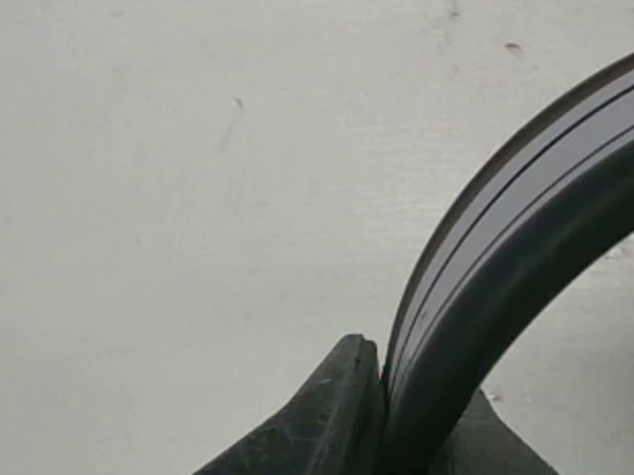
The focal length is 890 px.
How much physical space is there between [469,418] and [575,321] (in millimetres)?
220

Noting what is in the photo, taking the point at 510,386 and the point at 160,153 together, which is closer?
the point at 510,386

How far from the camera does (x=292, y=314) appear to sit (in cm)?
35.8

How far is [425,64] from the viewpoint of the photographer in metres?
0.338

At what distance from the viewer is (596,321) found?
30.5 centimetres

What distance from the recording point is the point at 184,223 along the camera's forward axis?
0.382 m

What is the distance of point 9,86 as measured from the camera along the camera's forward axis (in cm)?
42.6

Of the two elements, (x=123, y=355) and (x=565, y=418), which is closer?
(x=565, y=418)

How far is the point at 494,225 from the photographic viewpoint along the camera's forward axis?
98 mm

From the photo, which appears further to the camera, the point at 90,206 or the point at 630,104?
the point at 90,206

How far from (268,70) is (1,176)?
5.59 inches

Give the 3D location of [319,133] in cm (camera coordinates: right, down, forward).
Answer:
(0.2, -4.1, 35.6)

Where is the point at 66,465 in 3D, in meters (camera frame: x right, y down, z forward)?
(-0.109, 0.101, 0.403)

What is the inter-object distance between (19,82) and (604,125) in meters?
0.372

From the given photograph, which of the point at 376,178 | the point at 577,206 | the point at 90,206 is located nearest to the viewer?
the point at 577,206

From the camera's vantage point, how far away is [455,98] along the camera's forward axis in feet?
1.090

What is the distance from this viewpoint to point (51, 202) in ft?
1.354

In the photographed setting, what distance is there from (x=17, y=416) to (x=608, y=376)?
0.868 feet

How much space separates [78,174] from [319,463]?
0.337m

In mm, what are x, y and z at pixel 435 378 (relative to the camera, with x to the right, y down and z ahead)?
(13, 15, 92)

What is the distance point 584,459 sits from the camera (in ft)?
1.000

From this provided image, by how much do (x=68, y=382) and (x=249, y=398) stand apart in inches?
3.58

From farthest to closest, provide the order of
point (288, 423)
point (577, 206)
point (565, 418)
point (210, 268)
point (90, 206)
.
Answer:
point (90, 206), point (210, 268), point (565, 418), point (288, 423), point (577, 206)
